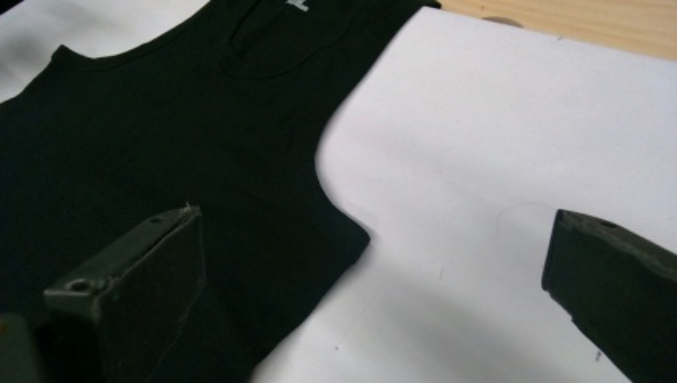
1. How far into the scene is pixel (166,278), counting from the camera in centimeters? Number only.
7.1
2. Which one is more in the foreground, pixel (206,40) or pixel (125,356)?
pixel (125,356)
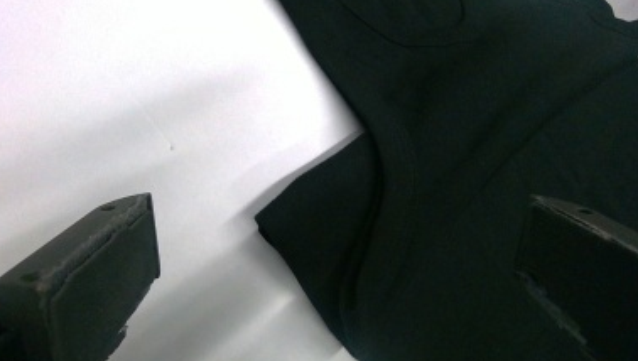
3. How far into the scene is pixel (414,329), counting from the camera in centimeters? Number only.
16.3
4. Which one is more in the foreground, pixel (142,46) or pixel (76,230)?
pixel (76,230)
